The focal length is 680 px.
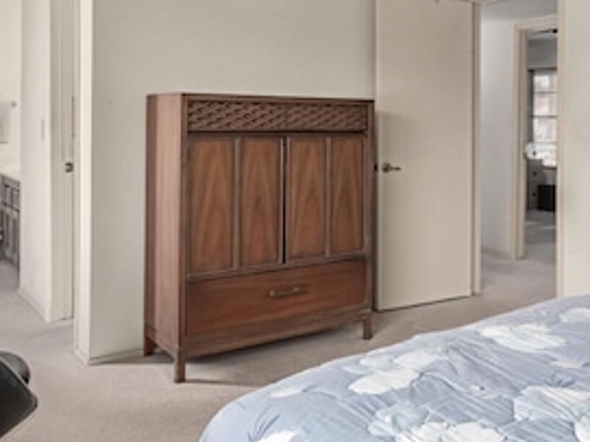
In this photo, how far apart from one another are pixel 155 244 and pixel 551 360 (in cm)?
259

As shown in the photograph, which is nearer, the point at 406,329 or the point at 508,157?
the point at 406,329

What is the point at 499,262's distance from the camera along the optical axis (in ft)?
19.8

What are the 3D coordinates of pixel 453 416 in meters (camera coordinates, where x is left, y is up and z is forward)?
(-0.29, -0.35, 1.26)

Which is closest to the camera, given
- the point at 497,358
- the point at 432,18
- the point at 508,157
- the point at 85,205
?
the point at 497,358

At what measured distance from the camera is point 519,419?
4.07ft

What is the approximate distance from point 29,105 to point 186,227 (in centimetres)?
221

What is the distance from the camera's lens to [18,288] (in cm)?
534

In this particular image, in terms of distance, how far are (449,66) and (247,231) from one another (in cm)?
199

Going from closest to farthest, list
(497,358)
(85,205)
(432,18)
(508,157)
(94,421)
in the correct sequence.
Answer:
(497,358) → (94,421) → (85,205) → (432,18) → (508,157)

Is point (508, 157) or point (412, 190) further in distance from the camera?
point (508, 157)

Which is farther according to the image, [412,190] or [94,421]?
[412,190]

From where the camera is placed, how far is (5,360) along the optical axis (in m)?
2.37

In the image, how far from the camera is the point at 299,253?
3738mm

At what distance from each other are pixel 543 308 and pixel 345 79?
265 cm

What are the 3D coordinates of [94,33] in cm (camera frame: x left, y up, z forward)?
(100, 96, 355)

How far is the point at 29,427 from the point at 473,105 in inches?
130

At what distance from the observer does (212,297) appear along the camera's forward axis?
3523mm

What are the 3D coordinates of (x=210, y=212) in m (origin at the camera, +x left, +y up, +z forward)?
(0.40, 0.06, 3.46)

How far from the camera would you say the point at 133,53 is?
3.67 m

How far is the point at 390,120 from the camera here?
4.43 meters

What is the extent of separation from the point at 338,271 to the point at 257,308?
0.50m

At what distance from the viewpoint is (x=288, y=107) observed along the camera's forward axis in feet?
11.8
